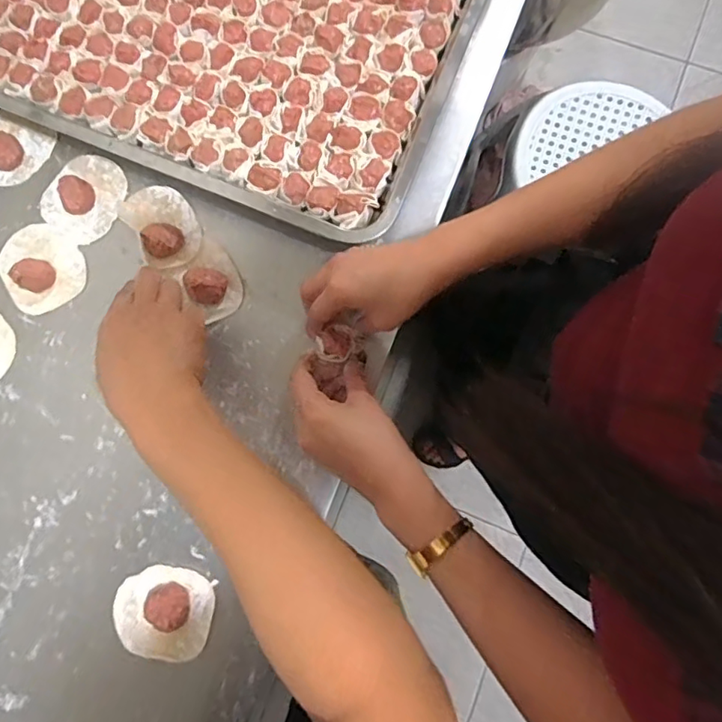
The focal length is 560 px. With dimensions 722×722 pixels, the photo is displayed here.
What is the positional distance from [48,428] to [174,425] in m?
0.215

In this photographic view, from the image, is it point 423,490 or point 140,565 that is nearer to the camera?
point 423,490

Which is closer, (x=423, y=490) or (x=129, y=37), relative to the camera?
(x=423, y=490)

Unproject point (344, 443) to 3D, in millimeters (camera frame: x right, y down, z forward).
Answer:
(-15, 58, 433)

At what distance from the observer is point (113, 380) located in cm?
37.9

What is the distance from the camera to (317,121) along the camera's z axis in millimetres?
485

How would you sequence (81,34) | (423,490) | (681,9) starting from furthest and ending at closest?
(681,9) > (81,34) > (423,490)

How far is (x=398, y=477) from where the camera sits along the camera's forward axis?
1.403 feet

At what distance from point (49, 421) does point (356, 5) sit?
0.481m

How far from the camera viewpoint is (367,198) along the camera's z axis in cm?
48.6

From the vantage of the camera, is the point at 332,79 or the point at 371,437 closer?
the point at 371,437

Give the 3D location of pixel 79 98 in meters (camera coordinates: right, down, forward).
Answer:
(-0.267, -0.248, 0.480)

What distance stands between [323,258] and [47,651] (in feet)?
1.347

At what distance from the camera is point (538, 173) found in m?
0.859

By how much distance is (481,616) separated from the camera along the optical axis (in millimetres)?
380

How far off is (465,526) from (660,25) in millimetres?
1450

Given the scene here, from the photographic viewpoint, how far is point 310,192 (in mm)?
477

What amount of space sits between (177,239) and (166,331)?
13.2 cm

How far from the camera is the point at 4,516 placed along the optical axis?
0.497 m

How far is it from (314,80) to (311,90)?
0.011 metres

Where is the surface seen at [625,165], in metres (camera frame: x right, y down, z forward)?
(0.164, -0.125, 0.352)

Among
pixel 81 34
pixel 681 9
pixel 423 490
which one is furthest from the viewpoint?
pixel 681 9

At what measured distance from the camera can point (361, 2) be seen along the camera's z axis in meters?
0.490
